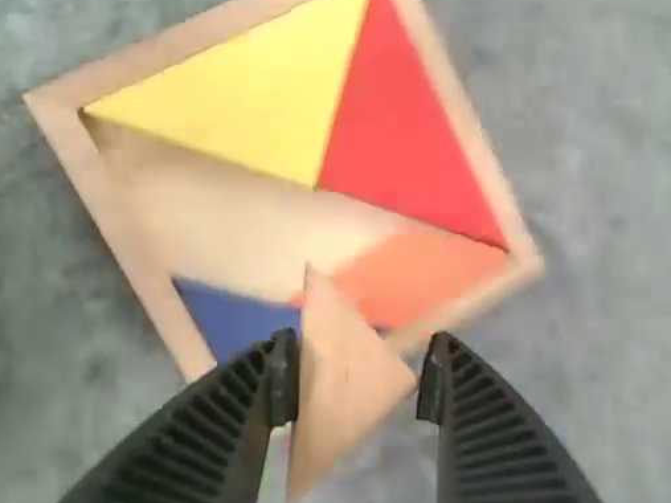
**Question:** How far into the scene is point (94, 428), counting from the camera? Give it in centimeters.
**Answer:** Close to 18.0 cm.

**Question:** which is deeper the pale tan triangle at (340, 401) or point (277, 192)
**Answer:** Point (277, 192), I'd say.

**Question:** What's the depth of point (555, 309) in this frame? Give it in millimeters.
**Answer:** 217 mm from the camera.

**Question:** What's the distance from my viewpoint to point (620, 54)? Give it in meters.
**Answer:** Depth: 0.222 m.

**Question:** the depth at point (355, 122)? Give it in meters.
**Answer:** Somewhere near 0.187 m.

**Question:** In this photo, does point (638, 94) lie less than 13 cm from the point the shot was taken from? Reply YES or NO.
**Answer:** NO

